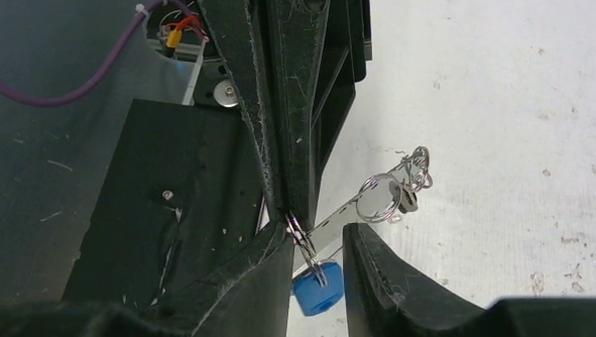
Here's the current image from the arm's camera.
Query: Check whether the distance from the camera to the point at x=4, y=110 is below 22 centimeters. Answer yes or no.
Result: no
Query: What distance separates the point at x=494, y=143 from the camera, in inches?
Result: Approximately 15.2 inches.
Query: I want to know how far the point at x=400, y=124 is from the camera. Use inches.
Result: I'd say 15.7 inches.
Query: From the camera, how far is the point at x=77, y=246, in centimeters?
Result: Roughly 35.7 centimeters from the viewpoint.
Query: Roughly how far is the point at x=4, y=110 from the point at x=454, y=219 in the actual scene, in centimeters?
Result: Looks like 41.2 centimeters.
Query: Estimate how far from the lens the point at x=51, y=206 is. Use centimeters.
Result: Approximately 37.2 centimeters.
